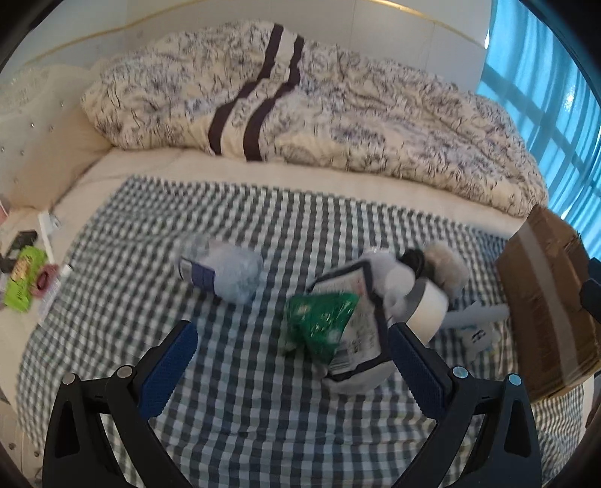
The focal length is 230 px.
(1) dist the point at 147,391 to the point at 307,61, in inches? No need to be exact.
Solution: 35 in
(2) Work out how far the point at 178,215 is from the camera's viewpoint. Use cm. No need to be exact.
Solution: 33 cm
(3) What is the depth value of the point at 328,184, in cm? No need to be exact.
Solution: 41 cm
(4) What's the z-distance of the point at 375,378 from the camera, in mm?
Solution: 173 mm
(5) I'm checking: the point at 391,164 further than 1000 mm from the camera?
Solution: nope
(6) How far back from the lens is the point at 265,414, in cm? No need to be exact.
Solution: 18 cm
